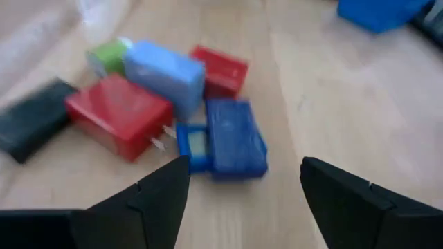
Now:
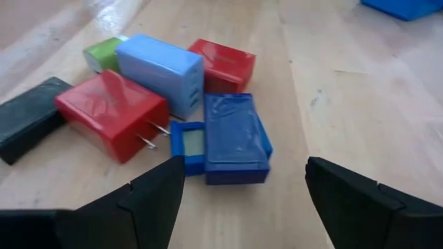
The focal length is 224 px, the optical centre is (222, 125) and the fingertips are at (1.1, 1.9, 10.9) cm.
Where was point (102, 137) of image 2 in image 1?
[114, 139]
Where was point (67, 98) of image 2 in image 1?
[78, 102]
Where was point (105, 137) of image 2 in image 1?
[118, 140]
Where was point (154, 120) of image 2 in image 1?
[162, 123]
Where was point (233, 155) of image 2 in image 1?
[237, 157]
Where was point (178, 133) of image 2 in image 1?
[183, 135]
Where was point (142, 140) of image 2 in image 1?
[150, 141]
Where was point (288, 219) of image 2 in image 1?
[282, 213]
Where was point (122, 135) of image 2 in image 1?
[134, 137]
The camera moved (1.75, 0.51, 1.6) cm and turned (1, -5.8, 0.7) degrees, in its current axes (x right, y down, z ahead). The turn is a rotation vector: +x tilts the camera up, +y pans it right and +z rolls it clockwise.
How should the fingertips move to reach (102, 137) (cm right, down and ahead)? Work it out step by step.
Match in image 1: (114, 139)
Lens distortion: small
Corrected for the turn = (114, 139) rotated by (-1, 5.8, -0.7) degrees = (141, 143)
Parallax in x = 141 - 102 = 39 px
Pixels from centre = 141 - 222 = -81 px
Depth = (focal length * move right - pixels from centre * move ahead) / parallax = (224 * 1.75 - (-81) * 1.6) / 39 = (392 - (-129.6)) / 39 = 521.6 / 39 = 13.4 cm
Right of the camera = (x - centre x) * depth / focal length = (102 - 222) * 13.4 / 224 = -7.2 cm
Down from the camera = (y - centre y) * depth / focal length = (137 - 125) * 13.4 / 224 = 0.7 cm
Offset = (right, down, depth) - fingertips = (-7.2, 0.7, 13.4) - (1.1, 1.9, 10.9) = (-8.3, -1.2, 2.5) cm
Between the fingers? no
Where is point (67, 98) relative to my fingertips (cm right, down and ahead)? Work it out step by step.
Match in image 1: (78, 102)
Lens distortion: small
Corrected for the turn = (78, 102) rotated by (-1, 5.8, -0.7) degrees = (108, 109)
Parallax in x = 108 - 67 = 41 px
Pixels from centre = 108 - 222 = -114 px
Depth = (focal length * move right - pixels from centre * move ahead) / parallax = (224 * 1.75 - (-114) * 1.6) / 41 = (392 - (-182.4)) / 41 = 574.4 / 41 = 14.0 cm
Right of the camera = (x - centre x) * depth / focal length = (67 - 222) * 14.0 / 224 = -9.7 cm
Down from the camera = (y - centre y) * depth / focal length = (98 - 125) * 14.0 / 224 = -1.7 cm
Offset = (right, down, depth) - fingertips = (-9.7, -1.7, 14.0) - (1.1, 1.9, 10.9) = (-10.8, -3.6, 3.1) cm
Between the fingers? no
